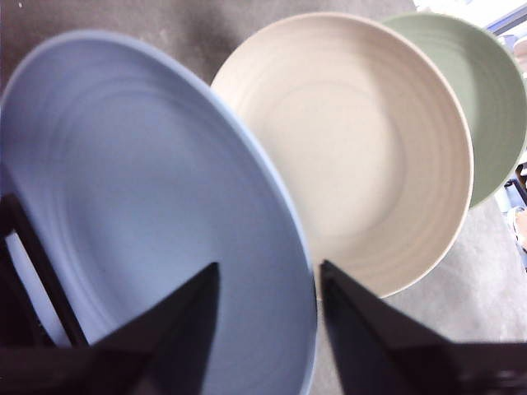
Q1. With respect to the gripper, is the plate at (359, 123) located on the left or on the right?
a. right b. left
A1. a. right

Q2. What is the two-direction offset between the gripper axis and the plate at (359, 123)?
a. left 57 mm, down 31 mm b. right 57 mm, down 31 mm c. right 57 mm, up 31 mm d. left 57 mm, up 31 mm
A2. c. right 57 mm, up 31 mm

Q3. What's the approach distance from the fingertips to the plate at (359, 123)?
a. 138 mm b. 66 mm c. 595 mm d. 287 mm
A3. a. 138 mm

